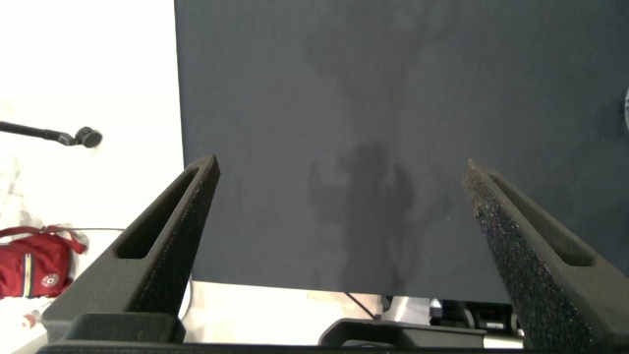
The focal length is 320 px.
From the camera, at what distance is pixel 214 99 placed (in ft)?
1.41

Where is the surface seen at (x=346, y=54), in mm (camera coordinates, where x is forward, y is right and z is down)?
(396, 40, -152)

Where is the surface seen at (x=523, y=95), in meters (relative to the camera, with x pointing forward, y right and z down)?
(0.369, 0.244, -0.094)

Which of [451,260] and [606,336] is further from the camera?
[451,260]

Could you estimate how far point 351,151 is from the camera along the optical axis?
1.342 ft

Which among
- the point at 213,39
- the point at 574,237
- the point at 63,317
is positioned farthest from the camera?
the point at 213,39

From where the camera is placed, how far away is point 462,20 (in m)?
0.37

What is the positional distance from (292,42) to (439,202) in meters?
0.27

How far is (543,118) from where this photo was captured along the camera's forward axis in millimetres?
369

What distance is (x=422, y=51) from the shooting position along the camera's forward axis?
1.252 ft

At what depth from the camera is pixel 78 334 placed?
0.06m

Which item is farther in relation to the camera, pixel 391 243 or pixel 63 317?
pixel 391 243

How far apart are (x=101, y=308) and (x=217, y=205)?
0.39 m

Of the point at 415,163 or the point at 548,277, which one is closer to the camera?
the point at 548,277

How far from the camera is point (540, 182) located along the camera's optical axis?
0.38m

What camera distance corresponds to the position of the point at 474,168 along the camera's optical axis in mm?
120

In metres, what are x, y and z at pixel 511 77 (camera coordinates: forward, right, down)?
(0.369, 0.230, -0.116)

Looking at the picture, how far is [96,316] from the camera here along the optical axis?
0.06 meters

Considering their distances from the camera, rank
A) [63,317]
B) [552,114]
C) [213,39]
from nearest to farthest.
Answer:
[63,317], [552,114], [213,39]

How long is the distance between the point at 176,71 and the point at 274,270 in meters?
0.31

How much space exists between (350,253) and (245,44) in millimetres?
307

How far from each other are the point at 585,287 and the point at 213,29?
456mm

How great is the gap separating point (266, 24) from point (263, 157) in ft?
0.56
